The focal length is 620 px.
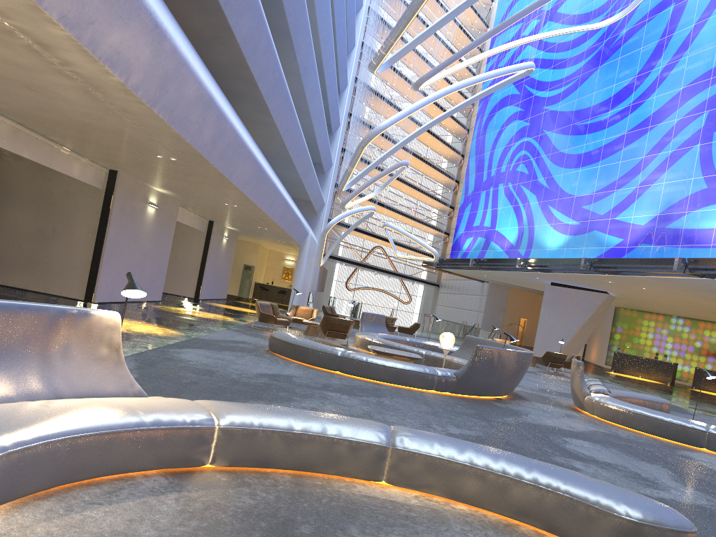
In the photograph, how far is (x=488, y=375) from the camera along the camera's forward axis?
11211mm

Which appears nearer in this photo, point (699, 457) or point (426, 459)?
point (426, 459)

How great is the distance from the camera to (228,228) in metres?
29.4

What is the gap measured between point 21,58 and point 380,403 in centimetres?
628

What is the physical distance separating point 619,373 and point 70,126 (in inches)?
1152

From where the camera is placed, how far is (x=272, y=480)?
4515 millimetres

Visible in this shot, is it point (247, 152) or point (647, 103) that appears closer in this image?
point (247, 152)

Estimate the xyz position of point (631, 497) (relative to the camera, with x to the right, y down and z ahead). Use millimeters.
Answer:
(1885, 1435, 4279)

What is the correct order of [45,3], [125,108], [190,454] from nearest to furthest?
[190,454] → [45,3] → [125,108]

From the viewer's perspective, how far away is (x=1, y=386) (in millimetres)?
3826

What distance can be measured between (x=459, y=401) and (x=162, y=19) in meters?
7.28

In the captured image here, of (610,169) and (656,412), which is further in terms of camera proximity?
(610,169)

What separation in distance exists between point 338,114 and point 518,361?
91.4ft

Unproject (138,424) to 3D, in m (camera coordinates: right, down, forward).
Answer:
(-1.42, 0.87, 3.99)

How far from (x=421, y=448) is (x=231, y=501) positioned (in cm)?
157

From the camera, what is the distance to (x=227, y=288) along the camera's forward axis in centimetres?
3183

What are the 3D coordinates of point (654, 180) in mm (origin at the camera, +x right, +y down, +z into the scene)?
(11947, -4423, 25003)

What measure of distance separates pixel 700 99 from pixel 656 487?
21.5 m

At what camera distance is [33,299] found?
45.7 ft

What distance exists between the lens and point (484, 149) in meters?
39.7

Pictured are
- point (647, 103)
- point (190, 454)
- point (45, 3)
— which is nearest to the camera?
point (190, 454)

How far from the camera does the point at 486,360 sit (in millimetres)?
11078

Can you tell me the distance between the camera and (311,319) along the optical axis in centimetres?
1967
